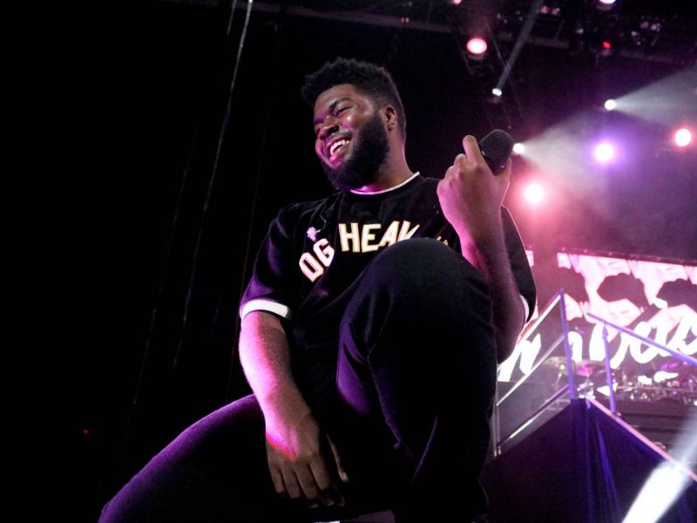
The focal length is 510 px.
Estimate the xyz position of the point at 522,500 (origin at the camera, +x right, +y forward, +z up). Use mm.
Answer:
(1337, 3929, -1838)

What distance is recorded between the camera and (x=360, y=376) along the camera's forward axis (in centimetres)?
75

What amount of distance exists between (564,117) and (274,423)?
787cm

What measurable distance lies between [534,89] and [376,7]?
251 cm

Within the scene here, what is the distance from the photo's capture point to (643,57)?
7.01 m

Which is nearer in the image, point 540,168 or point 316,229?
point 316,229

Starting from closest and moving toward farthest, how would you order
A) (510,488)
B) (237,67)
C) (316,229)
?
(316,229) → (510,488) → (237,67)

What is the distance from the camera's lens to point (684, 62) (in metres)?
6.89

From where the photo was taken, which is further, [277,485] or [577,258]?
[577,258]

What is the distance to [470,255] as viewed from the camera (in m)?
0.94

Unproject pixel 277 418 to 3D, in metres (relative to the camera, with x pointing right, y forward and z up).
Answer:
(-0.12, 0.86, -0.26)

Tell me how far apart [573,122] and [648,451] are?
589cm

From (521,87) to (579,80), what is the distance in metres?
0.87

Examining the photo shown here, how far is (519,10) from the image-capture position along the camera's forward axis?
613 cm

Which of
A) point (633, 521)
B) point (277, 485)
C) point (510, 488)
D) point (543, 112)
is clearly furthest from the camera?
point (543, 112)

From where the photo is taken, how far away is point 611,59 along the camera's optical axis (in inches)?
264

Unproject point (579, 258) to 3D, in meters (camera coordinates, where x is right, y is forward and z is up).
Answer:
(3.58, 7.91, 0.05)

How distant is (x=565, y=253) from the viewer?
26.0 ft

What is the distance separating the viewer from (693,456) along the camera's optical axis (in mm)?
3702

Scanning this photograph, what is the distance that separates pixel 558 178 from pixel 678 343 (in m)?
3.02

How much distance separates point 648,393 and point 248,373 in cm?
701

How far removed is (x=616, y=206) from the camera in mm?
8290

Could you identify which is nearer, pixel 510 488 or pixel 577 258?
pixel 510 488
